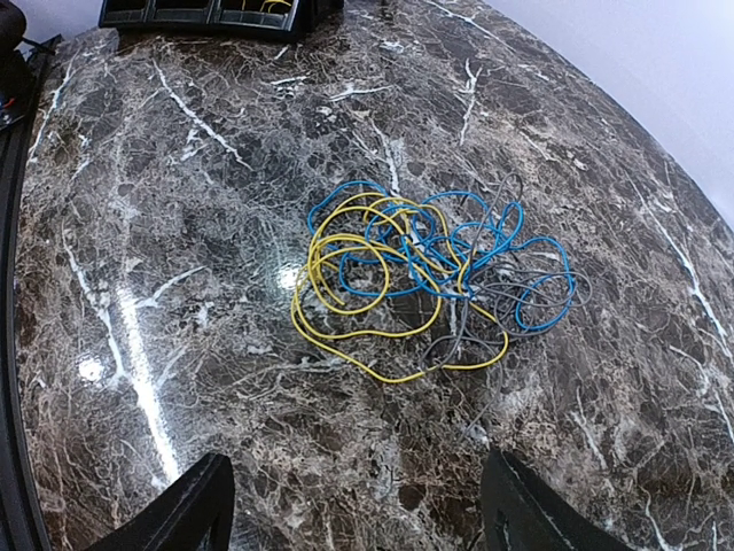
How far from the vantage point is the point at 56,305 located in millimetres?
249

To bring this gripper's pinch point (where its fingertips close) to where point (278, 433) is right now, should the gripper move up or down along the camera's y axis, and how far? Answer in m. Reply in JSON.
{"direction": "down", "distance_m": 0.041}

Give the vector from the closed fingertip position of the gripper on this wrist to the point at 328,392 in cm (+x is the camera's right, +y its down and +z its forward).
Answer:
(-1.7, 1.8, 13.7)

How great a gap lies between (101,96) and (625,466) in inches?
24.94

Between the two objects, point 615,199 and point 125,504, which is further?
point 615,199

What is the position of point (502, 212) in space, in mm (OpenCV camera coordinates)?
(118, -51, 301)

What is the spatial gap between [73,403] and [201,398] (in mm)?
100

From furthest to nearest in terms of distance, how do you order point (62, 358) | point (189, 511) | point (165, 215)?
point (165, 215) → point (62, 358) → point (189, 511)

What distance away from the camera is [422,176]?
316 mm

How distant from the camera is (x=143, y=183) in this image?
30.8 cm

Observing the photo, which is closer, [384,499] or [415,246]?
[384,499]

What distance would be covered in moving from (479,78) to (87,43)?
611 millimetres

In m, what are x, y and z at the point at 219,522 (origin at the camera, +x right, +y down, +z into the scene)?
(-0.035, 0.062, 0.082)

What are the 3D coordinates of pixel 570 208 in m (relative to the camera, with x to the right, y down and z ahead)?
(0.188, -0.060, 0.307)

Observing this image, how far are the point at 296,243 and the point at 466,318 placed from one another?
130mm

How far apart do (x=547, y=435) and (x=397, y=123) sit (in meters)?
0.29

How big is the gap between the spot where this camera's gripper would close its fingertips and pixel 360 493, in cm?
13.0

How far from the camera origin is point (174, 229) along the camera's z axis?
28.5 centimetres

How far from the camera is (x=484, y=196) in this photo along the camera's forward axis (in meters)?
0.31

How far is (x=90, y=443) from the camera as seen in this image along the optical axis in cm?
20.3

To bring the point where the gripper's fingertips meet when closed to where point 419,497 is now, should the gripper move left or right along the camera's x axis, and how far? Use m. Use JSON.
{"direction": "right", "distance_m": 0.036}

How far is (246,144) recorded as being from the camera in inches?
13.02

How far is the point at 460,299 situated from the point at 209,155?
24.5 cm

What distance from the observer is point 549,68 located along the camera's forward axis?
1.395 feet

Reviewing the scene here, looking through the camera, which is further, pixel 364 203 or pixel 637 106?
pixel 637 106

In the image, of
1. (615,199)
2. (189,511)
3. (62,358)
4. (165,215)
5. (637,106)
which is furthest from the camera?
(637,106)

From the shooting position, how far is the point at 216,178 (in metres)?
0.31
